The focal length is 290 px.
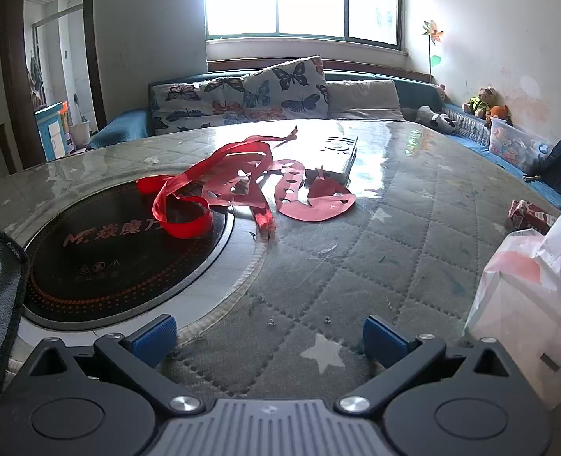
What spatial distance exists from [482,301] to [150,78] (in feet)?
6.303

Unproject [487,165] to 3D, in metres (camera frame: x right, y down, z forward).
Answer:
(0.354, -0.112, 0.392)

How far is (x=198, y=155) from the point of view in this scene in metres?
0.365

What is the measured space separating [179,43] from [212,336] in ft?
6.101

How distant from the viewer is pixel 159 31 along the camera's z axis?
4.426ft

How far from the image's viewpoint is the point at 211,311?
0.504 ft

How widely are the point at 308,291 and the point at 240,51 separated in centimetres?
245.1

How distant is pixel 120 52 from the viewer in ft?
4.376

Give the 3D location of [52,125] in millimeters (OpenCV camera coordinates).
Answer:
(-2202, -1058, 2026)

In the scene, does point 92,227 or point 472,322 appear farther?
point 92,227

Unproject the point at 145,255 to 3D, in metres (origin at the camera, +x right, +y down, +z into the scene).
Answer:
(-0.101, 0.019, 0.200)

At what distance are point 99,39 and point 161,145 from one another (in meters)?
1.616

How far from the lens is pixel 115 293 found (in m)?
0.166

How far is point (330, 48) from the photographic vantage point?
2.191 metres

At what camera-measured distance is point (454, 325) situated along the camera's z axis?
0.142 meters

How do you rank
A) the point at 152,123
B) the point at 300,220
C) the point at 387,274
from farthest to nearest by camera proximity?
1. the point at 152,123
2. the point at 300,220
3. the point at 387,274

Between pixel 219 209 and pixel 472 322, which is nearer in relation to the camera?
pixel 472 322

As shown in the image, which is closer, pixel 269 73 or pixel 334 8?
pixel 269 73

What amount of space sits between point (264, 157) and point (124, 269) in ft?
0.643

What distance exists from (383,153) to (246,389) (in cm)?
35.8

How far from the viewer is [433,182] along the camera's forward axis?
0.308 meters

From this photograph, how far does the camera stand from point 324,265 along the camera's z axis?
0.186 meters

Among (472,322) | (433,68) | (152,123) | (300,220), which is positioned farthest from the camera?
(433,68)
